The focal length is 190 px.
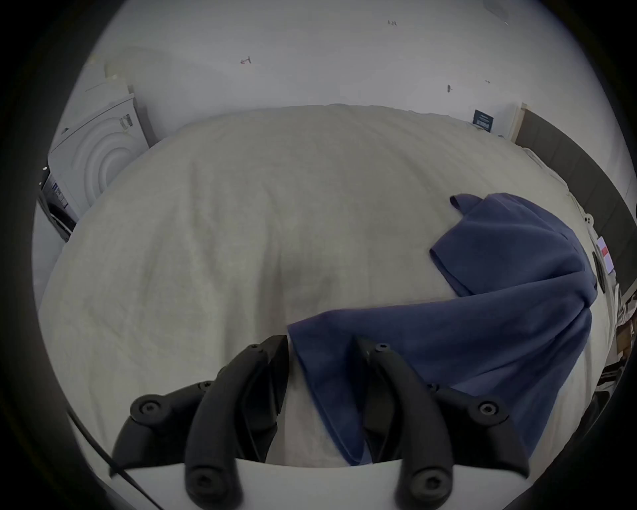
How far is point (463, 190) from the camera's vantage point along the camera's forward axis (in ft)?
0.74

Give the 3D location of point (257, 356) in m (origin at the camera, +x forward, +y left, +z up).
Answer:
(0.082, 0.030, -0.050)

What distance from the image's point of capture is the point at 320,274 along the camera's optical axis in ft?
0.51

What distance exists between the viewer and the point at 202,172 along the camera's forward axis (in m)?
0.28

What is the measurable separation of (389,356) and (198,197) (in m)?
0.29

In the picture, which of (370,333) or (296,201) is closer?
(370,333)

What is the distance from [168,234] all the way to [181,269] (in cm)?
7.3

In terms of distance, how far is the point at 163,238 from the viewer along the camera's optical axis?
188mm

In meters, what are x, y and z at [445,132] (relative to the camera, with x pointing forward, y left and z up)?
(0.432, -0.407, 0.397)

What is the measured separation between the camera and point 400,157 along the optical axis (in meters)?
0.27

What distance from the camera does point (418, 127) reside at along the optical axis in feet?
1.42

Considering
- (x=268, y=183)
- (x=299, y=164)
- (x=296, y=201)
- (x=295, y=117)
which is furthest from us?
(x=295, y=117)

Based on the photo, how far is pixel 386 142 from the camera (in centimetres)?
31.6

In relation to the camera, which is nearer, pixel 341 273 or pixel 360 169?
pixel 341 273

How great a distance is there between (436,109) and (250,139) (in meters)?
0.98

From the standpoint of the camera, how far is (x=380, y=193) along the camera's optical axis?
21.2cm

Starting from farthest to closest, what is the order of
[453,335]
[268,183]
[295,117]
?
[295,117]
[268,183]
[453,335]

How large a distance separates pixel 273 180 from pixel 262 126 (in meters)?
0.33

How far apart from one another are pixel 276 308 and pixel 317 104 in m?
0.94

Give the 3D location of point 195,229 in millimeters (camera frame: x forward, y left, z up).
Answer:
(191, 146, 30)

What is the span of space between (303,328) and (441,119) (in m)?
0.99

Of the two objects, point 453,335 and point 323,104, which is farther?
point 323,104

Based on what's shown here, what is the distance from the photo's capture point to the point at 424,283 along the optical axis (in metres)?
0.15
